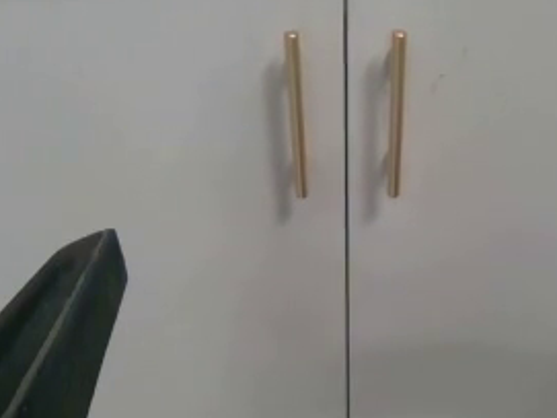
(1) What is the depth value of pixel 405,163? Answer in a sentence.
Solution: The distance from the camera to pixel 405,163 is 0.623m.
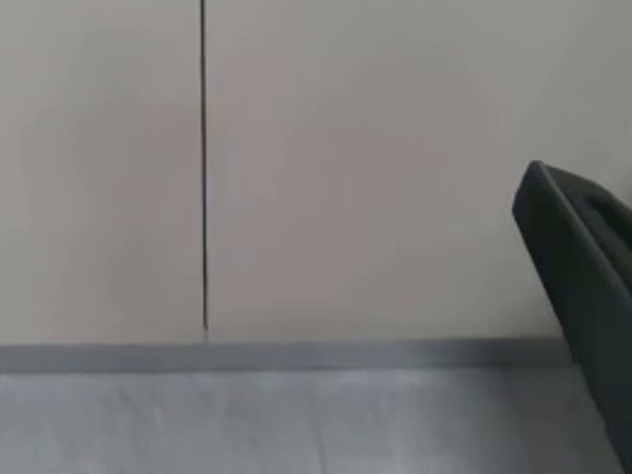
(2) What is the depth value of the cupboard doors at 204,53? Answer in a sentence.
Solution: The distance from the camera to the cupboard doors at 204,53 is 0.615m.
